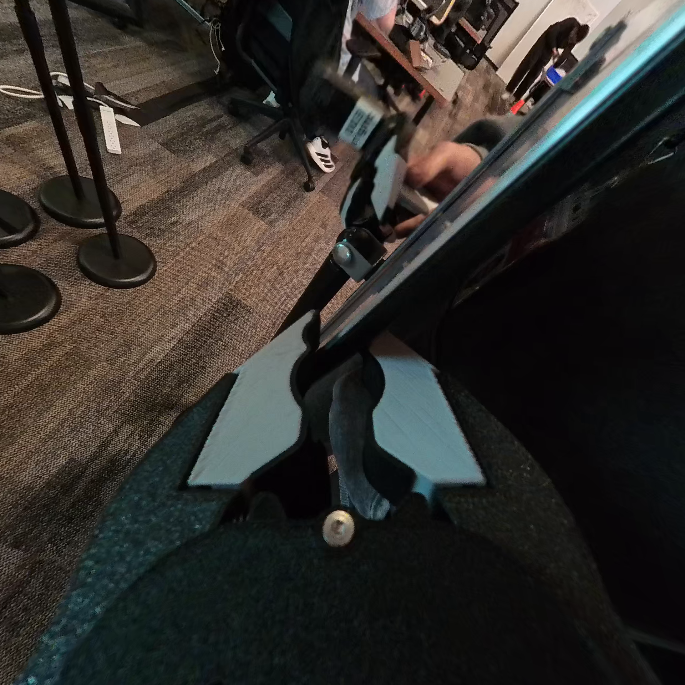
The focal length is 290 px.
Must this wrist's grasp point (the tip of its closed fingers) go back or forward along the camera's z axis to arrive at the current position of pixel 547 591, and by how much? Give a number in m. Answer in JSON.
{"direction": "back", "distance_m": 0.108}

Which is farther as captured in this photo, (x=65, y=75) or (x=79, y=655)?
(x=65, y=75)

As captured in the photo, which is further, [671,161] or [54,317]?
[54,317]

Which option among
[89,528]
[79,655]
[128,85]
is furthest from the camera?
[128,85]

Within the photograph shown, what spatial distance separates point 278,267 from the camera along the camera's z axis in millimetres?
1509

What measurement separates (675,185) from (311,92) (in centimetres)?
30.0

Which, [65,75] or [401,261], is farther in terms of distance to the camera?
[65,75]

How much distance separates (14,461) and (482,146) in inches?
50.97

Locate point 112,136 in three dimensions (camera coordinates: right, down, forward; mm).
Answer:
(-1055, -947, 1318)

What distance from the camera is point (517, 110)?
4.610 metres

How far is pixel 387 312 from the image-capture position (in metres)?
0.091

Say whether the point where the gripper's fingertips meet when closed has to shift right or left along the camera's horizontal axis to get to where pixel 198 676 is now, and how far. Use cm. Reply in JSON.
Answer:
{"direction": "left", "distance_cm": 1.9}

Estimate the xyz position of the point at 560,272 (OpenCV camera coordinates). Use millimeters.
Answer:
(115, -37, 151)

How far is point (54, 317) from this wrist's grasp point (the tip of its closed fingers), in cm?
128.8

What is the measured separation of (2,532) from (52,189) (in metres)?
1.160

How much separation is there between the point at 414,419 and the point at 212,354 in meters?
1.234

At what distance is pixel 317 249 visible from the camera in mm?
1692

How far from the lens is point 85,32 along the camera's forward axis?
1.506m

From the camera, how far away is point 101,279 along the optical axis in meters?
1.067

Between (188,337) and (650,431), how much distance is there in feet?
4.198

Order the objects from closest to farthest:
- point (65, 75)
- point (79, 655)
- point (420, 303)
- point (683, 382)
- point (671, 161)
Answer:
1. point (79, 655)
2. point (420, 303)
3. point (683, 382)
4. point (671, 161)
5. point (65, 75)

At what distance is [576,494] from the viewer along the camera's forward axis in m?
0.160

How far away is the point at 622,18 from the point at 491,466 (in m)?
0.162

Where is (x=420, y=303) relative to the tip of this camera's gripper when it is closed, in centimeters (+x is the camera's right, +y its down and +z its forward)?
(2.5, 0.2, -6.0)

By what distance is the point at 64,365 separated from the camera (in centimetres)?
94.2

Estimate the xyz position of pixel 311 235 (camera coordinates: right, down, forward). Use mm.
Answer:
(-186, -640, 1715)

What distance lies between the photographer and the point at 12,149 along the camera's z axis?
112.1cm
